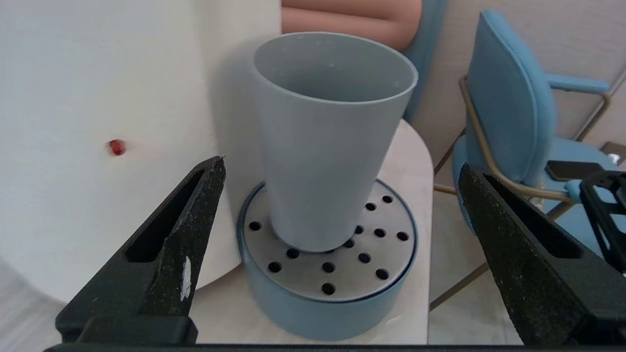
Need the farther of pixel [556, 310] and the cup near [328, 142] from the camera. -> The cup near [328, 142]
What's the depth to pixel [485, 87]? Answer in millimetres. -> 665 millimetres
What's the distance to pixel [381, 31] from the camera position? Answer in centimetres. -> 83.1 centimetres
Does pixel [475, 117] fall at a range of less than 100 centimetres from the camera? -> Yes
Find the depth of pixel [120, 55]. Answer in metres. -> 0.118 metres
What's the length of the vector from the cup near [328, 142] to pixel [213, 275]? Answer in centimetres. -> 13.5 centimetres
